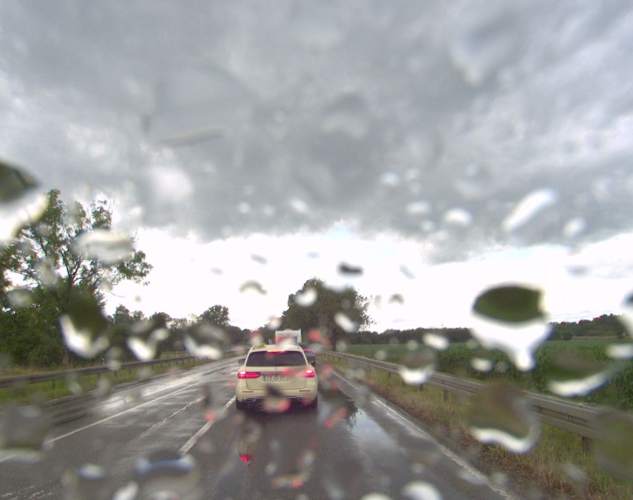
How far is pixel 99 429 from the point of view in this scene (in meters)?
7.98

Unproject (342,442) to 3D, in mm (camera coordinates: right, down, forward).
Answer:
(377, 2835, 6695)

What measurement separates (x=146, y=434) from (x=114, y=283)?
24.5m

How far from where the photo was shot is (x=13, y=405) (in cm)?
1243

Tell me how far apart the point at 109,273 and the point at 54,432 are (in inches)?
940

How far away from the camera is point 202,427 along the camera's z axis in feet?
26.2

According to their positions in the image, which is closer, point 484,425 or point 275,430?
point 484,425

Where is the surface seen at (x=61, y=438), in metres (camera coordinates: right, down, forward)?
(-4.25, 3.06, 7.18)

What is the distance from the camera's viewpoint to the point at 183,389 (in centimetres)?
1540

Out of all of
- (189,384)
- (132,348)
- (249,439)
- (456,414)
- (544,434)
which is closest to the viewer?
(544,434)

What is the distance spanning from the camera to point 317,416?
9089 millimetres

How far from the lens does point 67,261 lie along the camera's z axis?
1040 inches

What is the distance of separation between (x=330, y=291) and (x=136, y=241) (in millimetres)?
42288

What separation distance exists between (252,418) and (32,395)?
916cm

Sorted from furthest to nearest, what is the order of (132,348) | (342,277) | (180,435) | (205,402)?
(342,277) → (132,348) → (205,402) → (180,435)

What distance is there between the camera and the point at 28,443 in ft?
22.5

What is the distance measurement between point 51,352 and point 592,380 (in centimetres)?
4528

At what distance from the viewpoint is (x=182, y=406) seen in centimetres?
1102

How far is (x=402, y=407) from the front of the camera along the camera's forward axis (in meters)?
10.0

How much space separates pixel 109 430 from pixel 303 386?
12.6 feet

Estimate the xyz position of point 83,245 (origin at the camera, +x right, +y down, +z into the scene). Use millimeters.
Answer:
(-12947, -213, 25760)

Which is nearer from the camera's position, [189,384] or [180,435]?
[180,435]

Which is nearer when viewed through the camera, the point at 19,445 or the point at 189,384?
the point at 19,445
